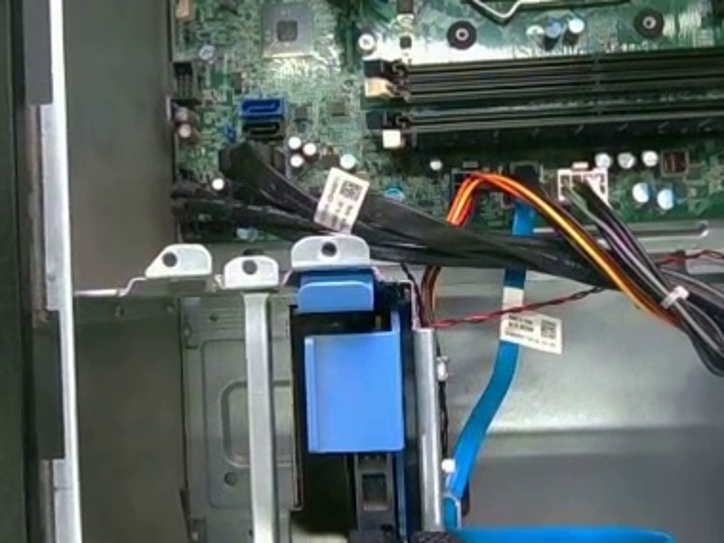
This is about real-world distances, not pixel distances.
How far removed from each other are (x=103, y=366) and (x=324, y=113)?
0.139m

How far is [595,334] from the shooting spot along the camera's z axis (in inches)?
12.65

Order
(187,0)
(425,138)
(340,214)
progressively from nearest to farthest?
1. (340,214)
2. (425,138)
3. (187,0)

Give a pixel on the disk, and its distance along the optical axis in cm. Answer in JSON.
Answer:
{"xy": [357, 383], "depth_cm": 16.8}

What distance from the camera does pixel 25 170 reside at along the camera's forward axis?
0.160 m

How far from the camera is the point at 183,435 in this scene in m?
0.319

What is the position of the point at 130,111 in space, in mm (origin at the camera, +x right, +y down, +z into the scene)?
(-81, -56, 262)

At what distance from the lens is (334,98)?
12.28 inches

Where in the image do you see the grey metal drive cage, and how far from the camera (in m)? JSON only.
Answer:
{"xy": [214, 439], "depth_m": 0.323}

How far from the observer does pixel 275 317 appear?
0.594 ft

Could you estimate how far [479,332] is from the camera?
0.323m

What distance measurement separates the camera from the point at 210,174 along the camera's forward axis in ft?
1.019

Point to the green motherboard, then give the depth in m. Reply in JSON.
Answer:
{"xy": [509, 40], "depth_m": 0.309}

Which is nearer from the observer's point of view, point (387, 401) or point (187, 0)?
point (387, 401)

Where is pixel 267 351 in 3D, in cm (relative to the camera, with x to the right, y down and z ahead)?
(-2.2, 1.8, 17.2)

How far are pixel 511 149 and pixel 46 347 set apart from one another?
20.2cm

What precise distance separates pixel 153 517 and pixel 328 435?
5.19 inches

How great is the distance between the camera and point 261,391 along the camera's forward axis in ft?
0.559

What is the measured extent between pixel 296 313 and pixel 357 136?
0.507 ft

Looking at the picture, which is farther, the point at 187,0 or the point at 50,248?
the point at 187,0
